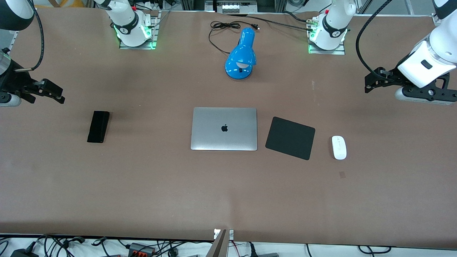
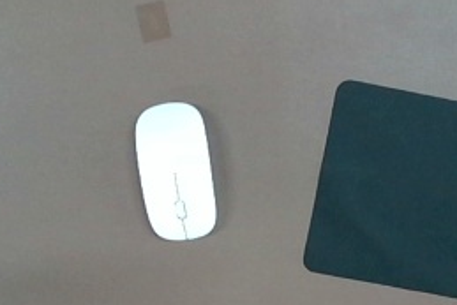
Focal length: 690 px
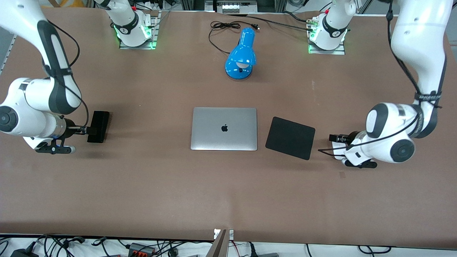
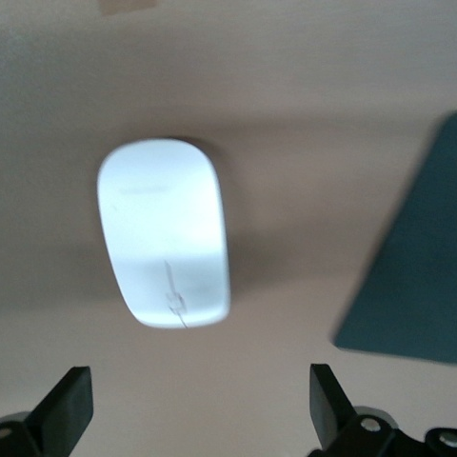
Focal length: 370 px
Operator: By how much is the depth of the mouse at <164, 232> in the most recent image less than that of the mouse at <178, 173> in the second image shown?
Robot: 0.373 meters
